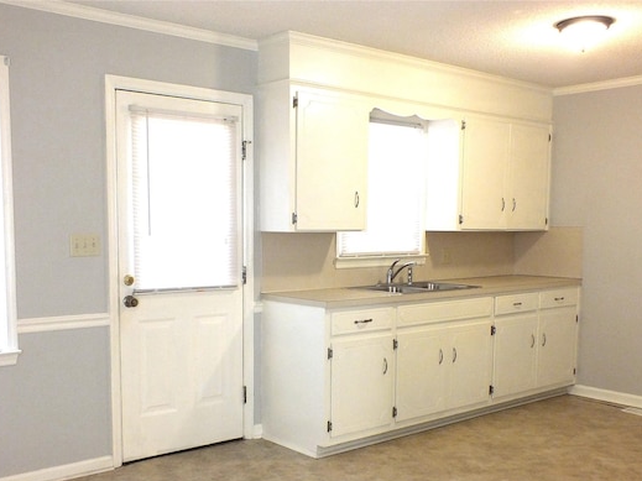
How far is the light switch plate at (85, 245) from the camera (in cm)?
362.7
